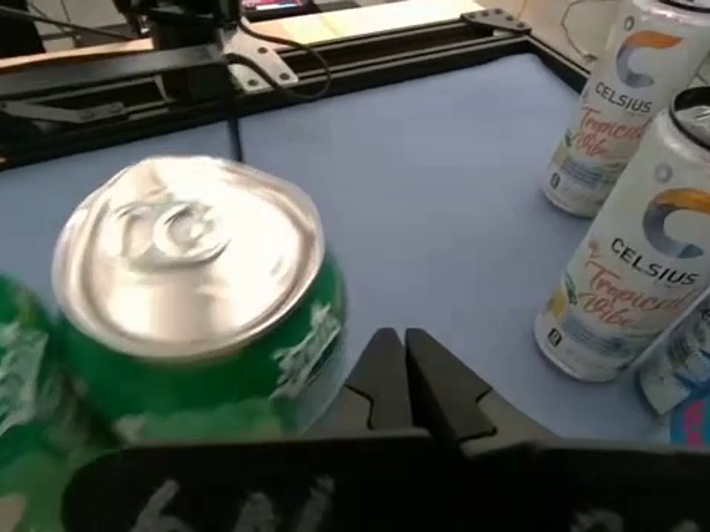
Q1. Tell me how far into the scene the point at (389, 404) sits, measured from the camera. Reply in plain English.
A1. From the viewpoint of this photo, the point at (389, 404) is 69 millimetres away.

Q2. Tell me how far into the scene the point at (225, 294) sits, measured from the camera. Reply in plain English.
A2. From the viewpoint of this photo, the point at (225, 294) is 90 millimetres away.

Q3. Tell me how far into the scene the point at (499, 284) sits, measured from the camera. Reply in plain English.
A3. From the viewpoint of this photo, the point at (499, 284) is 323 millimetres away.

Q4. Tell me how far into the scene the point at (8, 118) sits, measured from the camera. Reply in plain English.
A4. From the viewpoint of this photo, the point at (8, 118) is 356 millimetres away.

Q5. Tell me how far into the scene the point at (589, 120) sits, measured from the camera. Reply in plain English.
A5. From the viewpoint of this photo, the point at (589, 120) is 320 millimetres away.

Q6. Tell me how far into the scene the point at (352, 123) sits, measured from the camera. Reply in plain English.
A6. From the viewpoint of this photo, the point at (352, 123) is 441 millimetres away.

